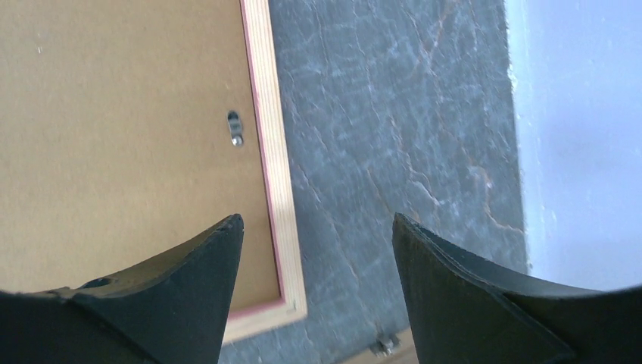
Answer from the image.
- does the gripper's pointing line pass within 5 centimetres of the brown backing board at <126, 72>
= Nope.
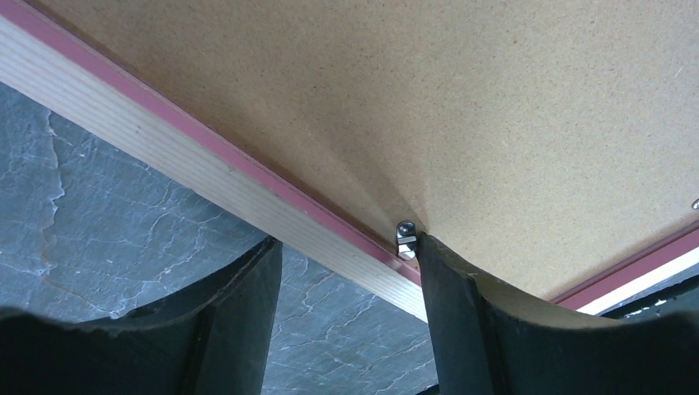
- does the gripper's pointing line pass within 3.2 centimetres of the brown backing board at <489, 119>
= Nope.
